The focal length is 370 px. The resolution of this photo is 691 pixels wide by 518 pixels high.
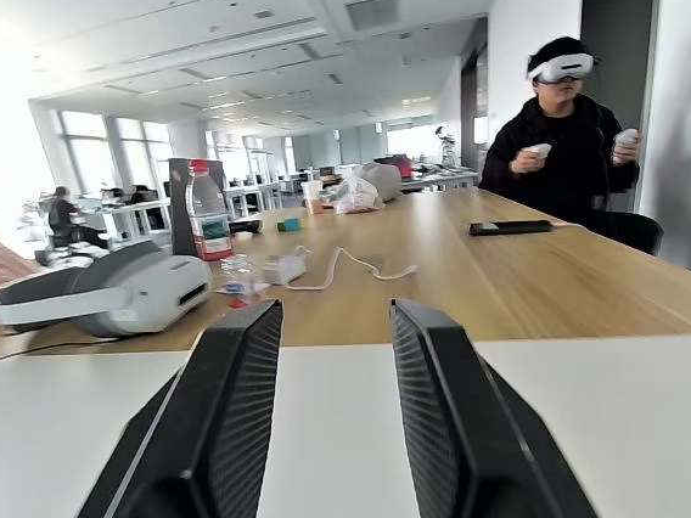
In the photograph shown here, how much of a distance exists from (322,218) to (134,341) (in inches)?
36.58

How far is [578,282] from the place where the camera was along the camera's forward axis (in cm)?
47.4

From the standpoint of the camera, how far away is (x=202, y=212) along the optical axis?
700 millimetres

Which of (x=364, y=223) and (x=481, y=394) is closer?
(x=481, y=394)

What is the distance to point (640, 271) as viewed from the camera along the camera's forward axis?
48.1 cm

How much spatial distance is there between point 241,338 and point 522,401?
5.1 centimetres

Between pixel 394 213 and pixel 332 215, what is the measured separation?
0.798 feet

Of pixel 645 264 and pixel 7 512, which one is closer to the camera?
pixel 7 512

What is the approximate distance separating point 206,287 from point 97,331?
0.464 ft

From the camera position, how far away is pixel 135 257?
48.1 centimetres

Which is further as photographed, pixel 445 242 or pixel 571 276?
pixel 445 242

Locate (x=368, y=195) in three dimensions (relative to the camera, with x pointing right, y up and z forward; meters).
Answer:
(0.084, 0.236, 1.401)

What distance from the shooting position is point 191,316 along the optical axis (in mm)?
511

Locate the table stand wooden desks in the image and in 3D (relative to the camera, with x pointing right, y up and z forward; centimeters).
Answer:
(503, 291), at (20.3, -4.2, 47.6)

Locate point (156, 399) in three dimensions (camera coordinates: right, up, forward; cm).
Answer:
(-3.3, -2.5, 6.3)

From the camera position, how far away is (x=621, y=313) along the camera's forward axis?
1.236 ft

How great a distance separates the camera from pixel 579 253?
1.934 ft

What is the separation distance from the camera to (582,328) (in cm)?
35.5
